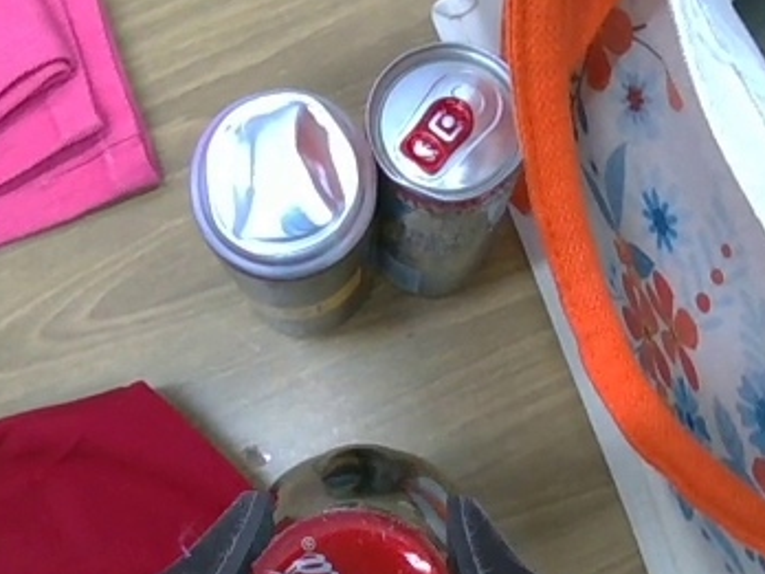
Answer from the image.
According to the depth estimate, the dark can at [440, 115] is 26.6 cm from the camera.
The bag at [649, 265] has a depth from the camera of 29.1 cm.
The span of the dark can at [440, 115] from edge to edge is 4.3 cm.
